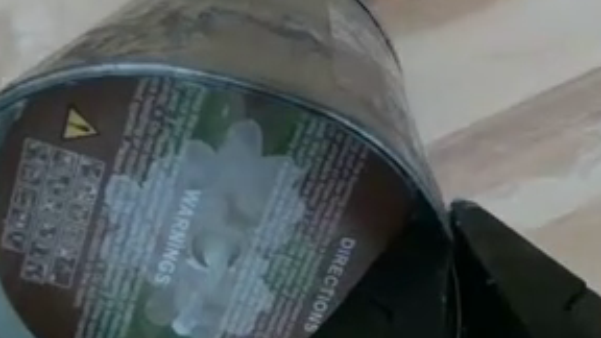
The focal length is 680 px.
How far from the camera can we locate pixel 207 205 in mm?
111

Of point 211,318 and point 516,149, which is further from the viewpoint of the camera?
point 516,149

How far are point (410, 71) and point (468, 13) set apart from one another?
0.026 metres

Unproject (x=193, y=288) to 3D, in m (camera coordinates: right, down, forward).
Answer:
(-0.017, 0.019, 0.113)

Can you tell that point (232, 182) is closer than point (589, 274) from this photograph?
Yes

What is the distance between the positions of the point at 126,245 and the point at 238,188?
0.019 meters

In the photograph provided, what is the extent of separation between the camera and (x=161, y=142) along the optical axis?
0.108m

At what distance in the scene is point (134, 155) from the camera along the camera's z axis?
0.108 meters

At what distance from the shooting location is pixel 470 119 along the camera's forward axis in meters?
0.216

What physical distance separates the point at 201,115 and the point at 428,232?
0.132 ft

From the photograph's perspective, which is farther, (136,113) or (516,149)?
(516,149)

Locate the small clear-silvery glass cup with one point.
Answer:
(172, 228)

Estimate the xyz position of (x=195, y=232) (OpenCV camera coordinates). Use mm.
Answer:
(-16, 10, 111)

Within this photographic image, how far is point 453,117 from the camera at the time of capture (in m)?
0.216

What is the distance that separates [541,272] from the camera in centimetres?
7.7

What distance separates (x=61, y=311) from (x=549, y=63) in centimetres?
16.2

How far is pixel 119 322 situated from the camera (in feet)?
0.370

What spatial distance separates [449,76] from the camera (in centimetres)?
21.0
